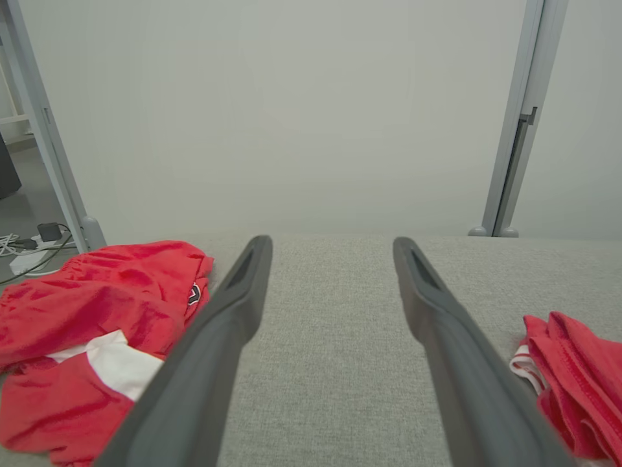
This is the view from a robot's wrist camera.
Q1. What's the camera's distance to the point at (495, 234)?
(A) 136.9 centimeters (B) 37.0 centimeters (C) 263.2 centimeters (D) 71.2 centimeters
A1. D

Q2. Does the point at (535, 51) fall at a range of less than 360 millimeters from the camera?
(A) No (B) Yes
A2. A

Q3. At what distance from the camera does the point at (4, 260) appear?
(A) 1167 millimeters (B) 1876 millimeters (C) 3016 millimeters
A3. A

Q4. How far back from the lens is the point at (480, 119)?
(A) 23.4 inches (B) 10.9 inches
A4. A

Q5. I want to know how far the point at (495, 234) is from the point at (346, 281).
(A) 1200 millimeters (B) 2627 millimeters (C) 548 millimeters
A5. C

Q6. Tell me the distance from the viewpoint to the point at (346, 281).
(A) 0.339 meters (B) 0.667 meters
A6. A

